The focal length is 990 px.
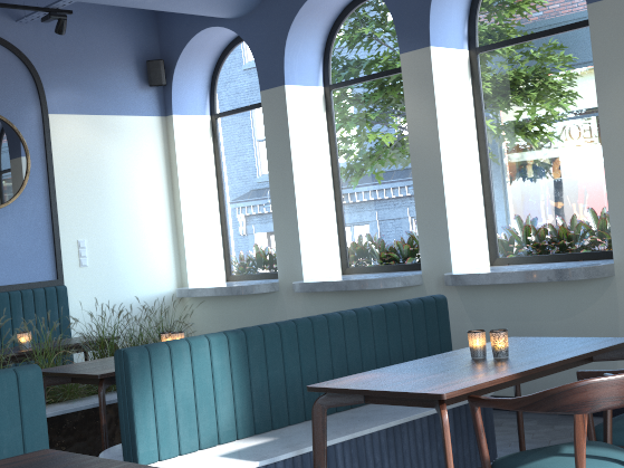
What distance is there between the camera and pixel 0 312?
8255 mm

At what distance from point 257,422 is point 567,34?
12.9 ft

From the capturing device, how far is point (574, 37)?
23.1 ft

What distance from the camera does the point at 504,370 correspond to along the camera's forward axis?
3.90 meters

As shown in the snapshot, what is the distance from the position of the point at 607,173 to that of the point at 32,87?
16.5 feet

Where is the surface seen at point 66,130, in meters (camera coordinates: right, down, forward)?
(-2.22, -0.94, 8.90)

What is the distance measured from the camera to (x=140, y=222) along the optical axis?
9.39 m

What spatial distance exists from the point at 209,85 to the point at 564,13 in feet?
13.1

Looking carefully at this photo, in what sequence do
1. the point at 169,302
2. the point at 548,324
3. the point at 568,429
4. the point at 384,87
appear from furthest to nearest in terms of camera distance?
the point at 169,302 > the point at 384,87 > the point at 548,324 > the point at 568,429

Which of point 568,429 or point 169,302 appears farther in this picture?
point 169,302

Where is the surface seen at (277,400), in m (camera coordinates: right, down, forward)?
(-0.17, 0.80, 4.75)

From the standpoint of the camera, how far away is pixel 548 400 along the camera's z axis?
3.33 metres

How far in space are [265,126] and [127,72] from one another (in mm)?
1649

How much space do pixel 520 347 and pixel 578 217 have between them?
111 inches

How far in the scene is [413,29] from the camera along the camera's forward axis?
7.43 m

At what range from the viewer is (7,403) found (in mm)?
3788

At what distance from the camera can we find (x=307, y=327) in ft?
16.2

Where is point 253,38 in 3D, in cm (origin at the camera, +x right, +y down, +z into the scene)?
(-51, -172, 870)

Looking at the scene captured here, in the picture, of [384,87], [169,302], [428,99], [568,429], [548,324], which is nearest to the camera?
[568,429]

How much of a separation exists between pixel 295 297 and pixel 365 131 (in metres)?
1.55

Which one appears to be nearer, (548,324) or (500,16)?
(548,324)

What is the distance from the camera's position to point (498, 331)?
422 cm

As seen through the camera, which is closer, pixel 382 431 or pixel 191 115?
pixel 382 431
